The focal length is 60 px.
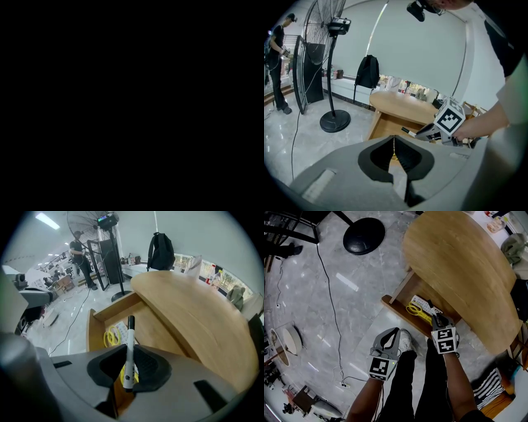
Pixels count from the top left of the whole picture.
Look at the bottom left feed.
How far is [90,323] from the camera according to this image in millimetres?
210

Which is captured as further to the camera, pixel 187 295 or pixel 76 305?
pixel 76 305

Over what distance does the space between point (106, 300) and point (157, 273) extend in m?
0.94

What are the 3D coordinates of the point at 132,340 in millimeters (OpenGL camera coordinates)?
(3, -50, -116)

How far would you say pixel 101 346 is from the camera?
193 millimetres

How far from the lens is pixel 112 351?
0.245ft

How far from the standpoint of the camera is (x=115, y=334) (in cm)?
22.4

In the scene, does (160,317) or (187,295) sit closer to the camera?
(160,317)

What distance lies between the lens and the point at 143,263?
46.79 inches

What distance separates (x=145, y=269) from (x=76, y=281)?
3.52m

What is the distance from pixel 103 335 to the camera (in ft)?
0.81

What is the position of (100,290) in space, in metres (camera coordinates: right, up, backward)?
(-0.761, 0.622, -1.410)

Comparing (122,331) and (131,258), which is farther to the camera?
(131,258)

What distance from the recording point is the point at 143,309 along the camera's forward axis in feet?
0.91

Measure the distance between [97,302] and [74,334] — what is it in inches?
25.56

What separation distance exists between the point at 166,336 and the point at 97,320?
0.949 ft

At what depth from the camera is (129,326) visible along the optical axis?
0.13m
